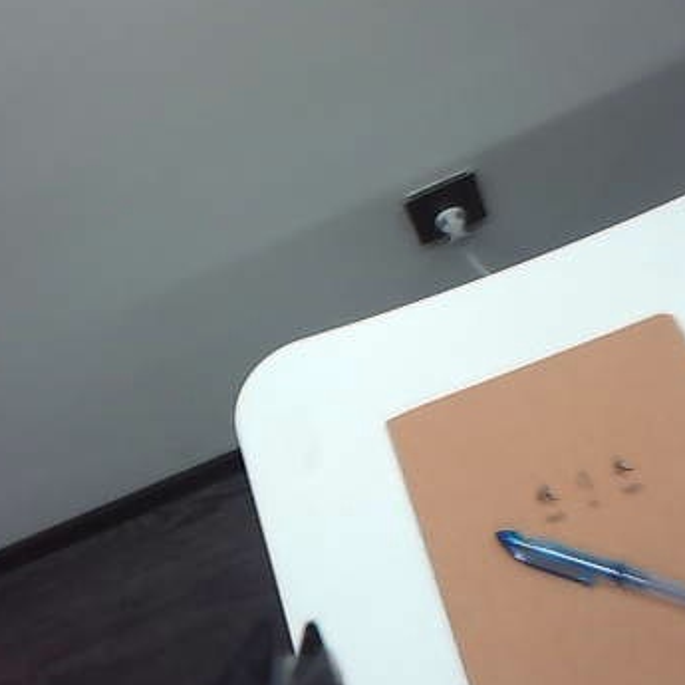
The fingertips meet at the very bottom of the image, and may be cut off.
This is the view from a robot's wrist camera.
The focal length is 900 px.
TCP advance needed to reach the pen at column 654, row 584 (millimeters) ... 258
L/R of the pen at column 654, row 584 w.r.t. gripper ... right
